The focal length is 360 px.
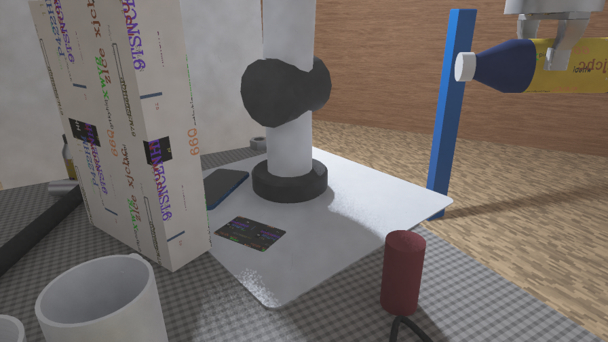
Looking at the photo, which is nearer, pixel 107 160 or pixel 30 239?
pixel 107 160

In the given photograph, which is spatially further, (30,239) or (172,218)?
(30,239)

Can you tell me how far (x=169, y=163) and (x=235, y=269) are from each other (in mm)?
144

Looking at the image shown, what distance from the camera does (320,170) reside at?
0.604 meters

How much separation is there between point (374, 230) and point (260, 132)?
0.569 metres

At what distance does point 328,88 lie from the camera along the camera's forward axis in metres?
0.574

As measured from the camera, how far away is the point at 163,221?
1.291 feet

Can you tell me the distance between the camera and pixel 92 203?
49.3 cm

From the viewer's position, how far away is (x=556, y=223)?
1.813m

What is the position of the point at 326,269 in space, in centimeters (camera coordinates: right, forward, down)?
(2.7, 42.3, 11.5)

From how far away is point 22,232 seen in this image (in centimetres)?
46.1

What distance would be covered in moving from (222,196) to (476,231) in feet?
5.058

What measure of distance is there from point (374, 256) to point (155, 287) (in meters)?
0.267

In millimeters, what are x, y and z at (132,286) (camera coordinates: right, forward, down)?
(-144, 304, 97)

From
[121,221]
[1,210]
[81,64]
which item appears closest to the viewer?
[81,64]

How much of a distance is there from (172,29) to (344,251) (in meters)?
0.315

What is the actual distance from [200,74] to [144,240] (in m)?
0.532

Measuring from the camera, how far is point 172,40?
35.4 cm

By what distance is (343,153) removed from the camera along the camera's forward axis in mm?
2774

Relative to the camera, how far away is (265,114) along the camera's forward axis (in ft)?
1.754

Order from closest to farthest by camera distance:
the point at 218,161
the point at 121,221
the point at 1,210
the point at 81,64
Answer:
the point at 81,64, the point at 121,221, the point at 1,210, the point at 218,161

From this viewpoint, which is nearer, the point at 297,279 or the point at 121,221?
the point at 297,279

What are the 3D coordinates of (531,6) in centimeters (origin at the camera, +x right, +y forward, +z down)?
(21.3, 33.8, -15.4)
